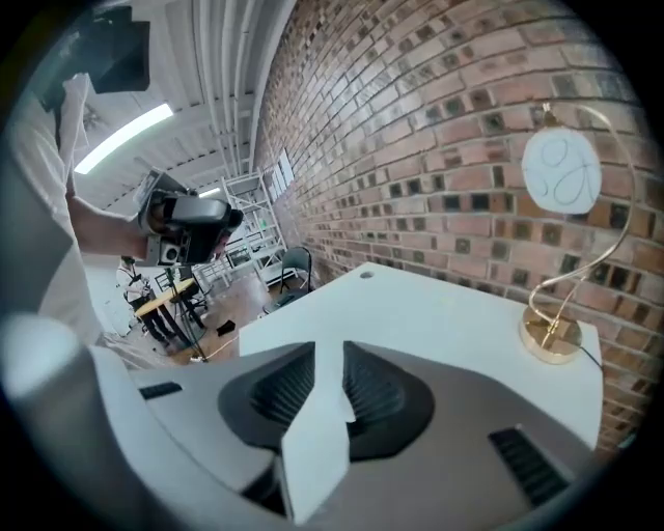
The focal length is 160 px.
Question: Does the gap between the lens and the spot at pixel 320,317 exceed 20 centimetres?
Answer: Yes.

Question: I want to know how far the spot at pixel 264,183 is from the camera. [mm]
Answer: 2331 millimetres.

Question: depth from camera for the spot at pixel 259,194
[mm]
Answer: 2960 millimetres.

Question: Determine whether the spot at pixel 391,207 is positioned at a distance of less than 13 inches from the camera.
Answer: No.

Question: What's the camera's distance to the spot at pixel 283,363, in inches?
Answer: 3.0 inches.

